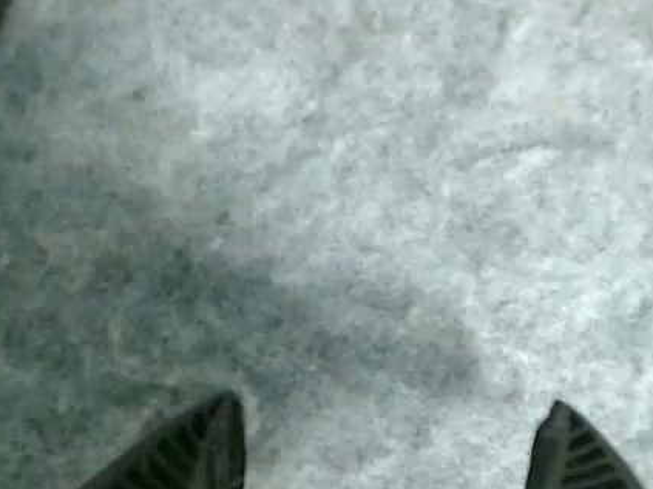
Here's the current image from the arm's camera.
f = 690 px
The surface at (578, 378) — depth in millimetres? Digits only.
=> 144
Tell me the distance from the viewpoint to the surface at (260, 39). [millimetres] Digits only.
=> 144
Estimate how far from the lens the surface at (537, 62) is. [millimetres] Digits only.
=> 155
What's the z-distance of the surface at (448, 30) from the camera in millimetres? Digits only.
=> 152
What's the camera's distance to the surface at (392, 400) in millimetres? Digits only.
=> 136
